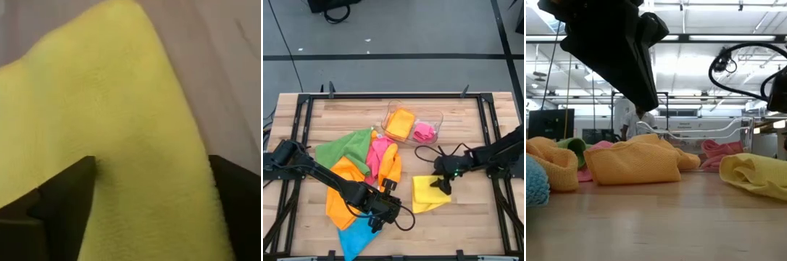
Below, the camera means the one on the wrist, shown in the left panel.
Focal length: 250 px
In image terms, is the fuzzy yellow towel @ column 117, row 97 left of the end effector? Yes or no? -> yes
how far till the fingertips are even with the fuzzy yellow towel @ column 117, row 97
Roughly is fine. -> ~2 centimetres
